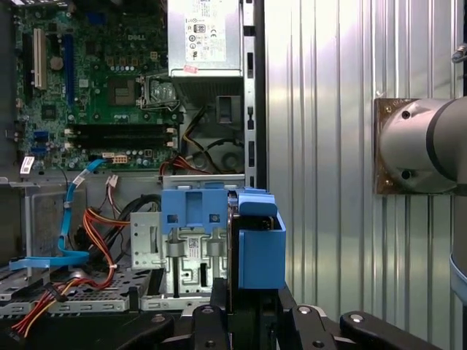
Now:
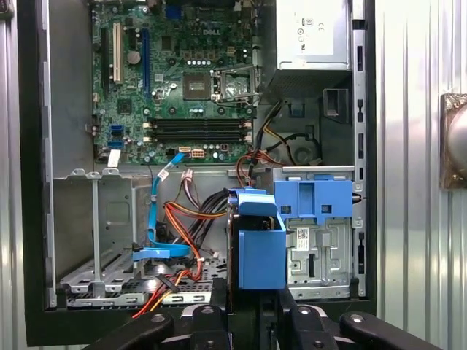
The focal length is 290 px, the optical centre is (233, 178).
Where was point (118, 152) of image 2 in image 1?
[31, 158]
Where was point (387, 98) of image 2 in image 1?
[319, 103]
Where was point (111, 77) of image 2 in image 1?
[32, 83]
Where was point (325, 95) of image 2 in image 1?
[218, 102]
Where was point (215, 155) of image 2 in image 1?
[139, 161]
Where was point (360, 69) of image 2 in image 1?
[250, 76]
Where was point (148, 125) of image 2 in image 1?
[69, 131]
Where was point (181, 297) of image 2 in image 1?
[68, 307]
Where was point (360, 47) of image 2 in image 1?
[250, 54]
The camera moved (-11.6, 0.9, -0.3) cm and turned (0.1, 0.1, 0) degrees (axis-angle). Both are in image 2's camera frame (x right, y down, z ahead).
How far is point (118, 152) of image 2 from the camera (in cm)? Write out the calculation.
Same point in image 1: (31, 158)
Lens distortion: small
Corrected for the turn = (31, 158) rotated by (-0.1, -0.1, 0) degrees = (30, 158)
Shift in x = 30 - 118 = -88 px
Pixels from centre = 30 - 233 = -203 px
Depth = (focal length * move right - pixels from centre * move ahead) / shift = (290 * (-11.6) - (-203) * (-0.3)) / (-88) = (-3364 - 60.9) / (-88) = -3424.9 / (-88) = 38.9 cm
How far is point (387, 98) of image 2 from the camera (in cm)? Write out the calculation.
Same point in image 1: (319, 103)
Lens distortion: small
Corrected for the turn = (319, 103) rotated by (-0.1, -0.1, 0) degrees = (318, 104)
Shift in x = 318 - 387 = -69 px
Pixels from centre = 318 - 233 = 85 px
Depth = (focal length * move right - pixels from centre * move ahead) / shift = (290 * (-11.6) - 85 * (-0.3)) / (-69) = (-3364 - (-25.5)) / (-69) = -3338.5 / (-69) = 48.4 cm
